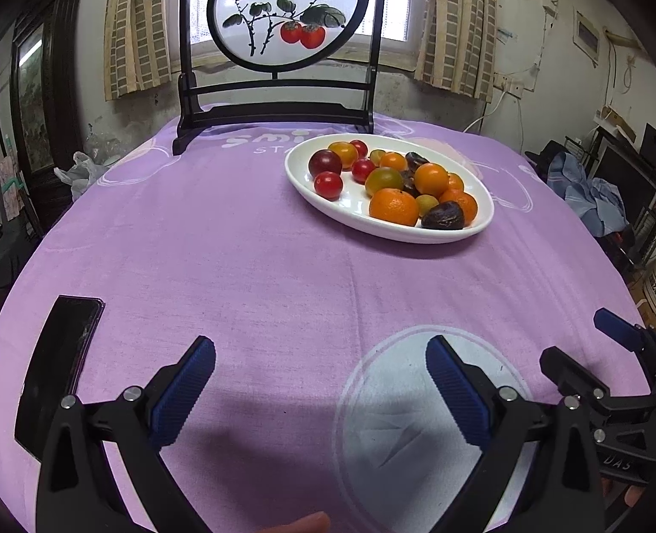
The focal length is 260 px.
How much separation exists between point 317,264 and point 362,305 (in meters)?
0.05

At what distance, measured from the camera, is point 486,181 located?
0.36 metres

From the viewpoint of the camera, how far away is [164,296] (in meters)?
0.18

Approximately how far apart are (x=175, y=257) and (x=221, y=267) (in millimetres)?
50

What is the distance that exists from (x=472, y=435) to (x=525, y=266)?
0.859 ft

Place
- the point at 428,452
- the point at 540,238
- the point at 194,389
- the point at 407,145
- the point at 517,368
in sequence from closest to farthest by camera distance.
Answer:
the point at 194,389
the point at 428,452
the point at 517,368
the point at 540,238
the point at 407,145

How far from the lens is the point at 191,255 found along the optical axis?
0.696 feet

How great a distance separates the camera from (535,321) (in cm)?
19.0

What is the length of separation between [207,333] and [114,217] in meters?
0.22

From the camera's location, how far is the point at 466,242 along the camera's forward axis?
25.8 cm

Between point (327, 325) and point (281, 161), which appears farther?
point (281, 161)

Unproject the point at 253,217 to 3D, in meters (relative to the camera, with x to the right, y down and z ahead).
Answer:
(-0.074, -0.050, 0.254)

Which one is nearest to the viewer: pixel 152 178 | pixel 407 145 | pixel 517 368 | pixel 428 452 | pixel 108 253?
pixel 428 452

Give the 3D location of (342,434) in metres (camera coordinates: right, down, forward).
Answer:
(0.009, 0.096, 0.128)

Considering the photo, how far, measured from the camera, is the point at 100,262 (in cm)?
19.3

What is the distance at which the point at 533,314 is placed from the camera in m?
0.20

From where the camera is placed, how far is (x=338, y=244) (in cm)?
23.7

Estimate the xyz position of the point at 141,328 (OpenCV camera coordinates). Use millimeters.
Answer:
(-140, 47, 157)

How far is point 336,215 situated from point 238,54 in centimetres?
40.4

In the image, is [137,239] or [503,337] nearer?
[503,337]

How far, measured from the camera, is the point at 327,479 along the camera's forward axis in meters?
0.11

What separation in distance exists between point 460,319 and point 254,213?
8.57 inches

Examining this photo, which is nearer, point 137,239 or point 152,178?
point 137,239
